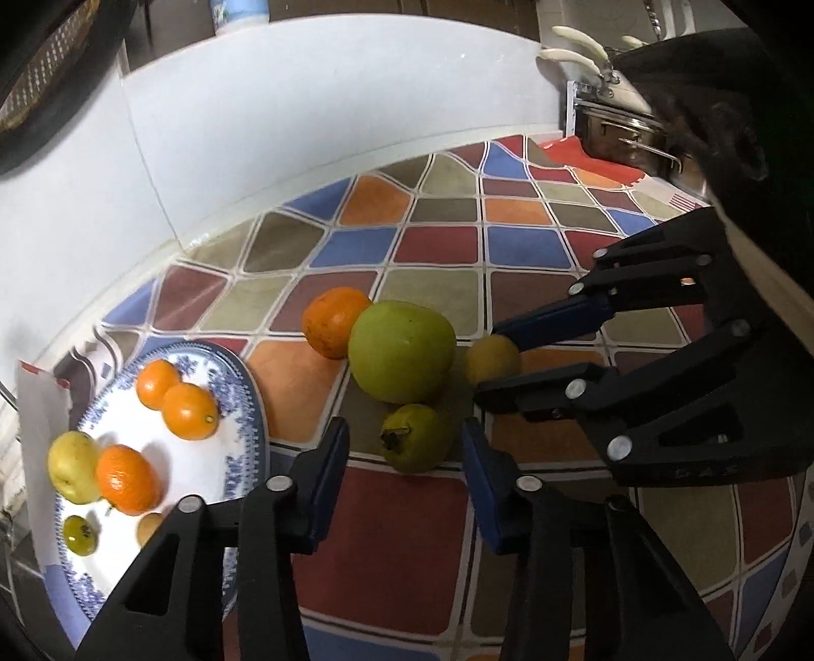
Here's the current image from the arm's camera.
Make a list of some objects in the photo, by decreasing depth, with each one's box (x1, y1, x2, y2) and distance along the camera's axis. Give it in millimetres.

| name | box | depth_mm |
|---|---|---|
| orange fruit | [302, 287, 372, 359] | 159 |
| orange fruit | [135, 359, 181, 410] | 153 |
| orange fruit | [161, 383, 219, 440] | 135 |
| large green fruit | [348, 301, 456, 404] | 128 |
| small green fruit | [381, 404, 454, 473] | 115 |

